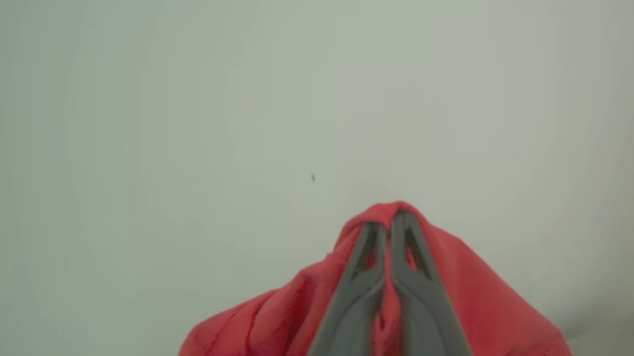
The surface at <572, 102> — depth?
[A] 1028 mm
[B] 492 mm
[C] 2151 mm
[D] 235 mm
=> B
Distance, the surface at <111, 1> to the surface at <487, 204>?
[A] 275 mm
[B] 478 mm
=> B
Along the camera's viewing axis, how much farther is the surface at <426, 201> than the surface at <111, 1>?
[A] 456 mm
[B] 234 mm
[C] 120 mm
=> C
